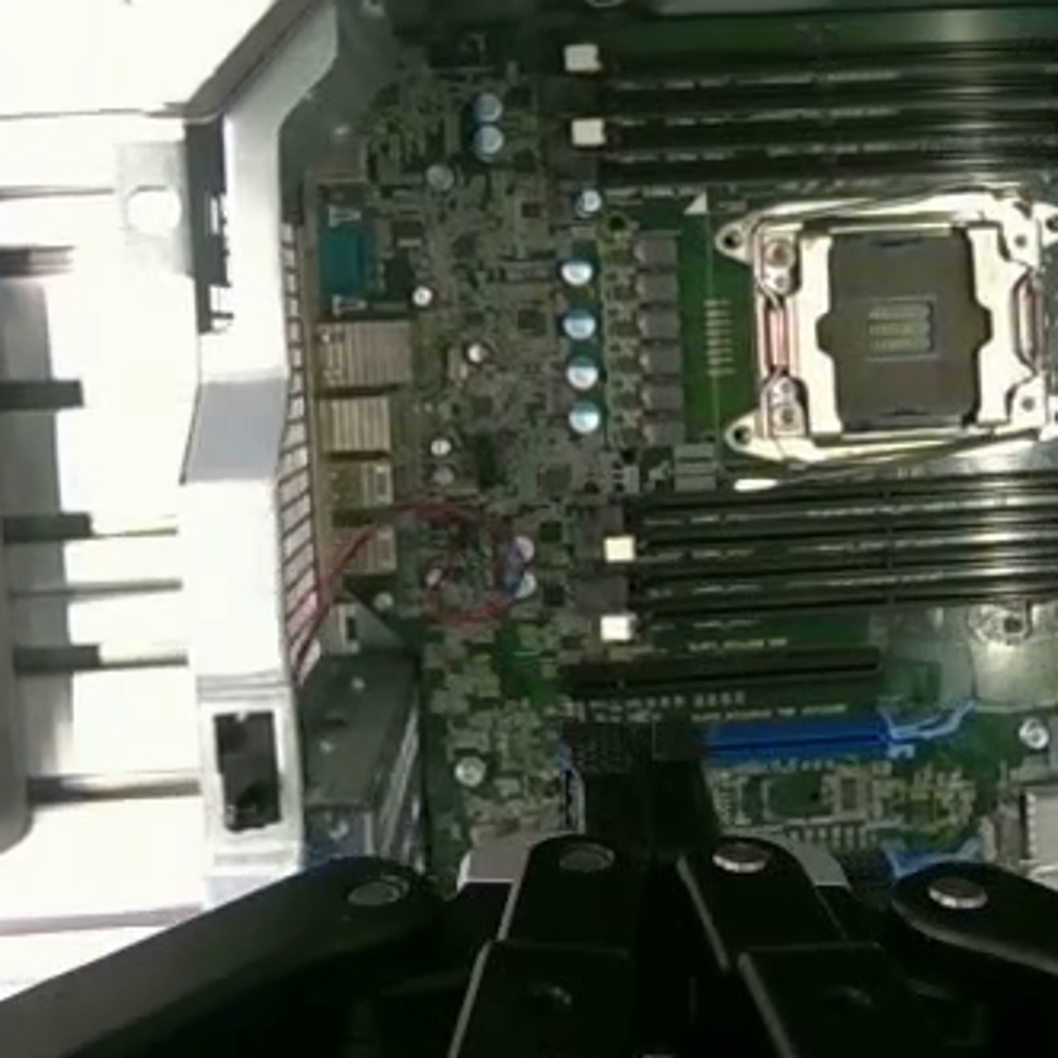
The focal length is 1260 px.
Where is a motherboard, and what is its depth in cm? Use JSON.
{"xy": [771, 365], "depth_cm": 35.7}
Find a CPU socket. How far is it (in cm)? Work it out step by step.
Position in the image: (899, 340)
Edges: (757, 334), (1041, 320)
Apparent size = sqrt((1041 - 757)**2 + (334 - 320)**2) = 284 px
Physical size ~ 8.2 cm
Distance = focal length * physical size / apparent size = 1260 * 8.2 / 284 = 36.4 cm
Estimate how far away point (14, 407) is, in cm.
37.4
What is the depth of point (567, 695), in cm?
36.2
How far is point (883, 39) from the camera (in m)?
0.36
